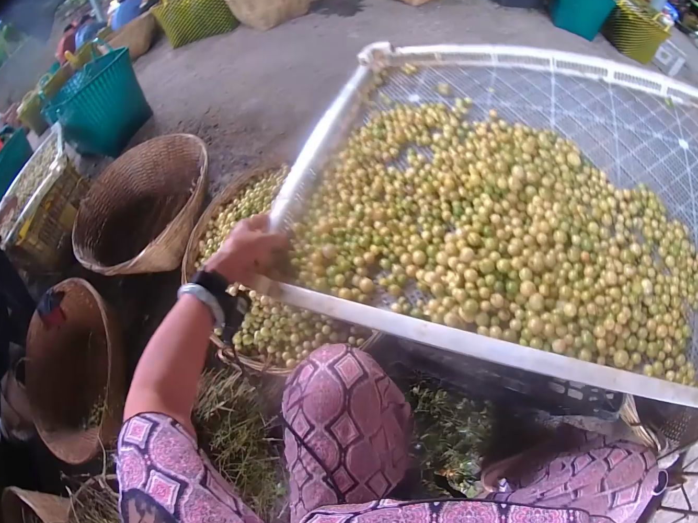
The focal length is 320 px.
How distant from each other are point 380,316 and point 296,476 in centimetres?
22.8

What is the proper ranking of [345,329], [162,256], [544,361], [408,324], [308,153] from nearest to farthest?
[544,361] → [408,324] → [308,153] → [345,329] → [162,256]

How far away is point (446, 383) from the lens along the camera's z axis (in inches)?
27.60

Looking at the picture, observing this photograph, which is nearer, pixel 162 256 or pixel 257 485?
pixel 257 485

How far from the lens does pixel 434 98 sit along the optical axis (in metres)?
0.544

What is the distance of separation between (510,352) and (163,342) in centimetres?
37.5

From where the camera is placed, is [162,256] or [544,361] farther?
[162,256]

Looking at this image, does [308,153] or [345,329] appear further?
[345,329]

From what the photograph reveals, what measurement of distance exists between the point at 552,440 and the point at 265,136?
1.307 metres

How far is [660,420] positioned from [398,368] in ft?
2.863

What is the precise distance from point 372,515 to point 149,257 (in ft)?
2.660

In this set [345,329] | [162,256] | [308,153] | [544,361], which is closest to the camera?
[544,361]

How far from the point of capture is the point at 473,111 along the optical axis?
493 mm

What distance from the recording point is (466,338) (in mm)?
331

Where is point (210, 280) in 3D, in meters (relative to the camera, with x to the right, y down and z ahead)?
(-0.176, 0.020, 0.378)

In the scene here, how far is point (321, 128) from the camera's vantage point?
57.0cm

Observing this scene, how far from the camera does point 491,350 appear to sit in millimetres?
317

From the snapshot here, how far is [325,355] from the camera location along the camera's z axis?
347 mm

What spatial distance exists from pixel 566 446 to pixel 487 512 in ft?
1.520

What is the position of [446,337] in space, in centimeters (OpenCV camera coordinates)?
(10.7, 8.5, 33.8)

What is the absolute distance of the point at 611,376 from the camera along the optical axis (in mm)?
249

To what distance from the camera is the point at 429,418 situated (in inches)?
26.32

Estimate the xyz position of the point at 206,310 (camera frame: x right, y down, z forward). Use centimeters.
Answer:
(-17.1, 5.3, 35.1)
